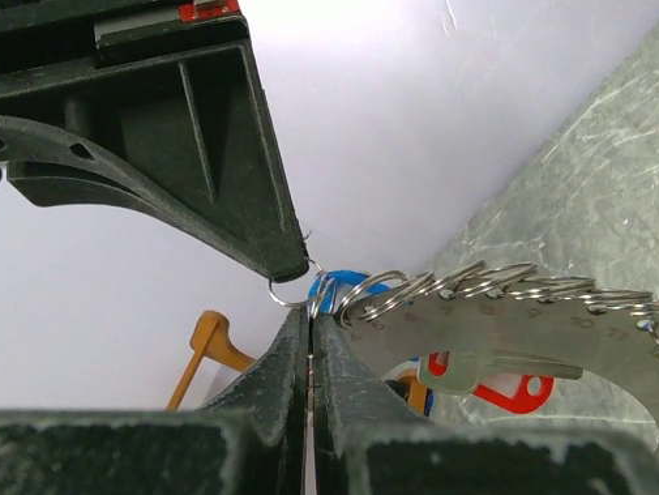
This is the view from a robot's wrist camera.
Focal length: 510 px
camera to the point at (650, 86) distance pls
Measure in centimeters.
53.3

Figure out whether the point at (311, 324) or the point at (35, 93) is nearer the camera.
point at (311, 324)

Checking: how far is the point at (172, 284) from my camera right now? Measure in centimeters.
80.7

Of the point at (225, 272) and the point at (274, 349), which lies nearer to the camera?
point at (274, 349)

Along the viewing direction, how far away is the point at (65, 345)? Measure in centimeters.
68.8

